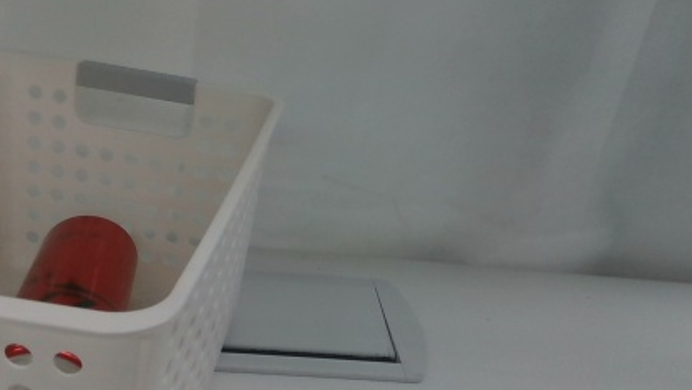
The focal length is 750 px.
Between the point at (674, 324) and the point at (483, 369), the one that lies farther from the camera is the point at (674, 324).
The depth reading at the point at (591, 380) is 45.4 cm.
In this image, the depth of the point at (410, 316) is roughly 48.9 cm.
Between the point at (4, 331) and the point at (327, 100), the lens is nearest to the point at (4, 331).
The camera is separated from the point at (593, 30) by 53.1 cm.
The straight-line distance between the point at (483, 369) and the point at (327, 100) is 21.1 cm.
